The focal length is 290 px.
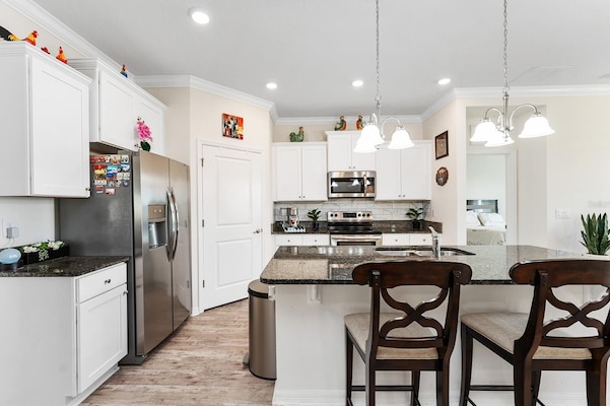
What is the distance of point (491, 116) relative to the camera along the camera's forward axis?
438 cm

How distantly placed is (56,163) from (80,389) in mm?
1468

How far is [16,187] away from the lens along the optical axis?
1797mm

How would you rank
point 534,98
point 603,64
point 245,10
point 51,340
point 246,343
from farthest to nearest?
point 534,98 > point 603,64 > point 246,343 > point 245,10 > point 51,340

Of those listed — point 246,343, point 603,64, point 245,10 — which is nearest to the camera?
point 245,10

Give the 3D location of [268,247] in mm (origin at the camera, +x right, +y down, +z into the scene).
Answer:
(-536, 646, 4285)

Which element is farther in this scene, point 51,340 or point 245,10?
point 245,10

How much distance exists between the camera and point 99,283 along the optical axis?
1.97 m

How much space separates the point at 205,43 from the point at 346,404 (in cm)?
302

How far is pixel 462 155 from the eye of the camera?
378cm

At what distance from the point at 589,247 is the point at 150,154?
15.9 ft

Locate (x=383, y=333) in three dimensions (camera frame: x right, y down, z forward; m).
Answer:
(0.34, 0.57, 1.30)

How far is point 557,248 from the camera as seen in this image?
3.79 meters

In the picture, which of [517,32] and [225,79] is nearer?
[517,32]

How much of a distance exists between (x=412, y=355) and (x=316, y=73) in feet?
9.48

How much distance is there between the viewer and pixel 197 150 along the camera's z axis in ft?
11.4

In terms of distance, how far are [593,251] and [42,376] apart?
208 inches

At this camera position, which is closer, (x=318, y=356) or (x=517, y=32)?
(x=318, y=356)

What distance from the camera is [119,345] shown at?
85.8 inches

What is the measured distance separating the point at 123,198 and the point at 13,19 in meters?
1.40

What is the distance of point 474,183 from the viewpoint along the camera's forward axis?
6.74 m

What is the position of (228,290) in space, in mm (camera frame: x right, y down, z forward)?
(-971, 1119, 3724)

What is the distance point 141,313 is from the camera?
2.32 metres
